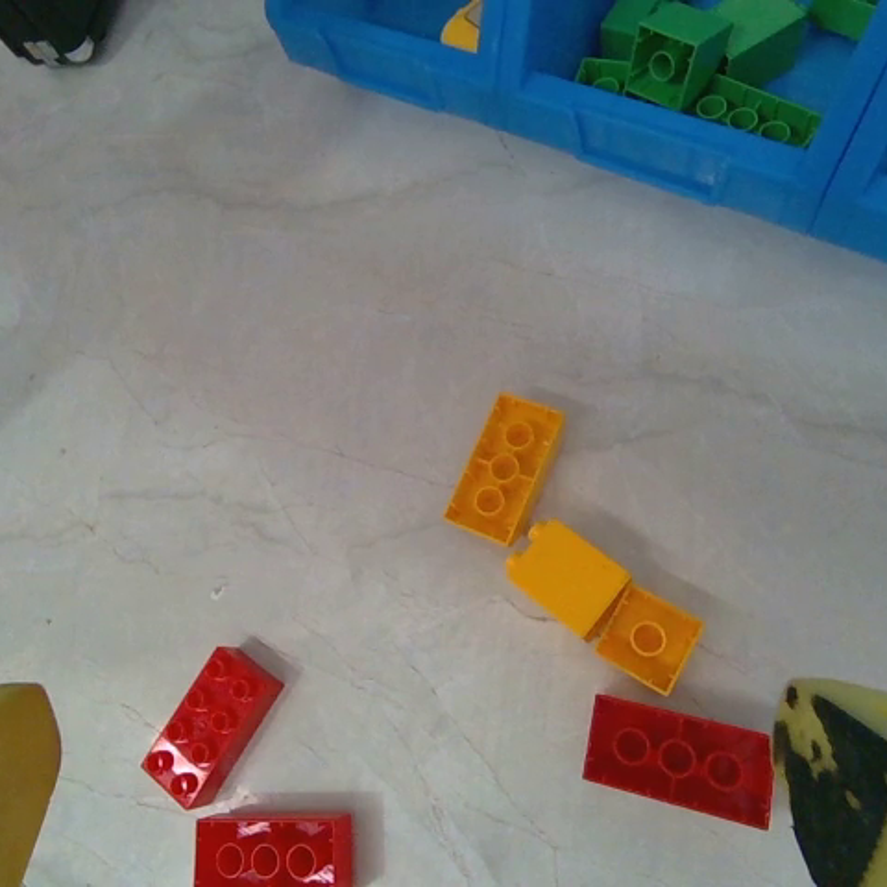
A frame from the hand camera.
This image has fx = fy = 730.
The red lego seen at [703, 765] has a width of 3.1 cm.
